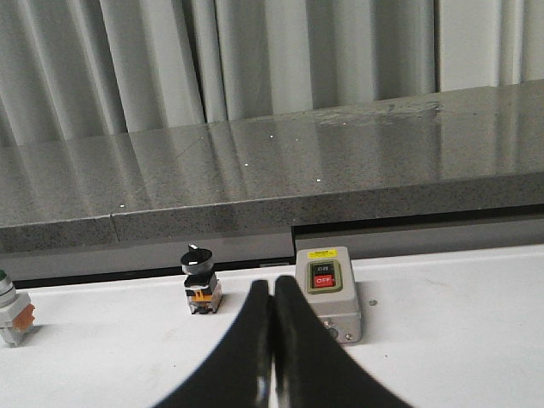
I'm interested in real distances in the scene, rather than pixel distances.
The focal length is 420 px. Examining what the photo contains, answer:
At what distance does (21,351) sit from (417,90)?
982 millimetres

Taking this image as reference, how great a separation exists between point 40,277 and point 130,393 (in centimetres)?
29.0

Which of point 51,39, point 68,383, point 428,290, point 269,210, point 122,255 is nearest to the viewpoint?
point 68,383

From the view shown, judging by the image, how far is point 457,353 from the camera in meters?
0.363

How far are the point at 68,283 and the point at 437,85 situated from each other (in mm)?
922

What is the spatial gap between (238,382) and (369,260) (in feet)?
1.553

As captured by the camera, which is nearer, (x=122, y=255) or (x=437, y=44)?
(x=122, y=255)

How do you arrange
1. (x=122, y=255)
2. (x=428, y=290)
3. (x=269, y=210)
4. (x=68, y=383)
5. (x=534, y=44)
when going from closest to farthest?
1. (x=68, y=383)
2. (x=428, y=290)
3. (x=269, y=210)
4. (x=122, y=255)
5. (x=534, y=44)

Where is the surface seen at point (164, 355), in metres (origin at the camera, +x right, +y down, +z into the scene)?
(-0.104, 0.147, 0.417)

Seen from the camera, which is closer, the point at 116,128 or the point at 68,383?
the point at 68,383

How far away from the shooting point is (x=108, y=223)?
53.4 centimetres

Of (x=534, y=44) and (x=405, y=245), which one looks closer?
(x=405, y=245)

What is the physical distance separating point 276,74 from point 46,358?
34.07 inches

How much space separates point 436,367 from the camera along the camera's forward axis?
0.353 m

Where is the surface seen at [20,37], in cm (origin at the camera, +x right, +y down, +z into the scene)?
(-66.8, -44.3, 112.0)

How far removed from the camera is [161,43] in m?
1.054

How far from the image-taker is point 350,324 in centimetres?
38.1

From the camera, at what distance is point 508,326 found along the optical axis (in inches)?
15.11

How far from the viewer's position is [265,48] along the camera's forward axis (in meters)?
1.084

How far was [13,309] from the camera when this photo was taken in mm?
454

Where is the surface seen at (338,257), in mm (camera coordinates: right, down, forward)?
(69, 55, 441)

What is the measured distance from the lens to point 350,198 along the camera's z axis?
49.2 cm

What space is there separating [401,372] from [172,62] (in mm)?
940
